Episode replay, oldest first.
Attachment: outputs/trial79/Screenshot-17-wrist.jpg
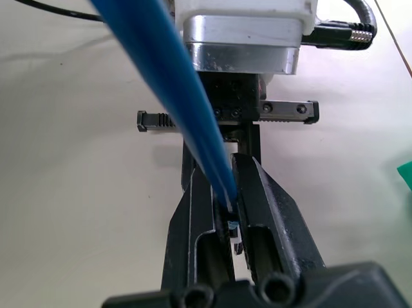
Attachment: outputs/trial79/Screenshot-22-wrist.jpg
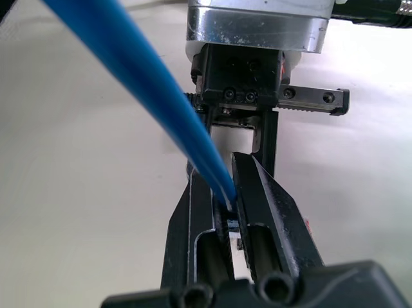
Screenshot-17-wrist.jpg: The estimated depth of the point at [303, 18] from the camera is 8.2 cm.
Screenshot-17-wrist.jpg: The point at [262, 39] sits 8.4 cm from the camera.
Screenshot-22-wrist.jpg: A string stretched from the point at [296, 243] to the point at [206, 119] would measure 8.1 cm.
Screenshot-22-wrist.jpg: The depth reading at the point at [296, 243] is 5.9 cm.
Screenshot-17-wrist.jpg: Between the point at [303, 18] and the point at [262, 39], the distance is 1.4 cm.
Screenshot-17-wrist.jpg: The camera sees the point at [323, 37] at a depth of 10.7 cm.
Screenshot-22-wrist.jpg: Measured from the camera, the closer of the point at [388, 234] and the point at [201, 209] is the point at [201, 209].
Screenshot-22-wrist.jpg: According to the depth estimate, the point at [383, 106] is 18.7 cm from the camera.
